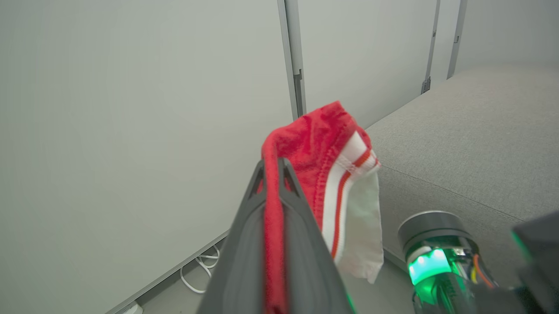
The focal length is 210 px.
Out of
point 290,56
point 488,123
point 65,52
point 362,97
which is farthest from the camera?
point 362,97

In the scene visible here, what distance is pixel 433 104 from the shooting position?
2.086 feet

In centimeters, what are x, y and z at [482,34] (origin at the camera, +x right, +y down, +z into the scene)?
(107.2, -60.7, 106.5)

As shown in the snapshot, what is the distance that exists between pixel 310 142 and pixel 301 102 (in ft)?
2.223

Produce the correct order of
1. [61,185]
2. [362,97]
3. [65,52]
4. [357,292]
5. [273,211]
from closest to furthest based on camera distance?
1. [273,211]
2. [65,52]
3. [61,185]
4. [357,292]
5. [362,97]

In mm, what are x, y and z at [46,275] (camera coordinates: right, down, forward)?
(-509, 277, 435)

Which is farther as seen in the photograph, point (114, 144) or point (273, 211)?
point (114, 144)

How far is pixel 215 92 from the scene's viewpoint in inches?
21.84

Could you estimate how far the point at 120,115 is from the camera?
17.49 inches

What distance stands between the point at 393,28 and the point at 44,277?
1440 mm

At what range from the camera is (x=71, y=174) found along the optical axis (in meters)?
0.420

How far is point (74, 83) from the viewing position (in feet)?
1.259

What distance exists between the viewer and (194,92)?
524 mm

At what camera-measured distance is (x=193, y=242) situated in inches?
25.50

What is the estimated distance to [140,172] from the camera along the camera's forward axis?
50.0 cm

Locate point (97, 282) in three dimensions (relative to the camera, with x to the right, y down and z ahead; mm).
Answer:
(-448, 332, 507)

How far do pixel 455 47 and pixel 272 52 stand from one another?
4.044 ft

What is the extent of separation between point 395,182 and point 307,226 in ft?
1.462

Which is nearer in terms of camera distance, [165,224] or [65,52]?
[65,52]

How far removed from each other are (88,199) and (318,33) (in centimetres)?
78.2

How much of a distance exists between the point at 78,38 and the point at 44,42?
0.169ft

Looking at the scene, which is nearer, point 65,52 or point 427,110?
point 65,52

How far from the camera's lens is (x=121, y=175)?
478mm
